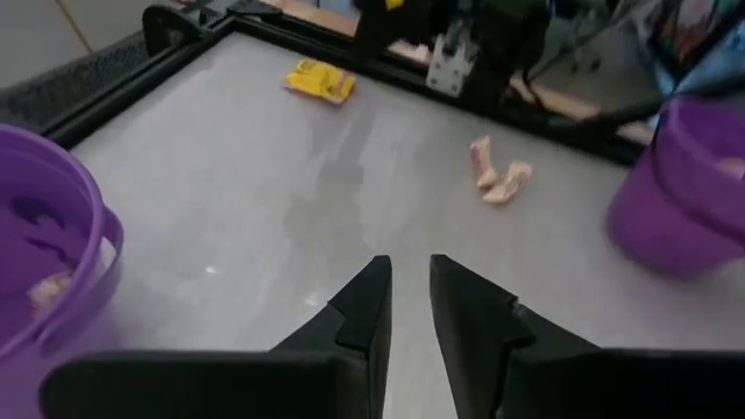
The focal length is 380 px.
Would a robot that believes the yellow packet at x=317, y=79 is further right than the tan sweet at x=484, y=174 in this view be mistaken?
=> Yes.
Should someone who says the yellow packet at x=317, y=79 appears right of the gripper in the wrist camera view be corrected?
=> Yes.
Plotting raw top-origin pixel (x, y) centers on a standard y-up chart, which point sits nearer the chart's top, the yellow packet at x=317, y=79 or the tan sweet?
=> The tan sweet.
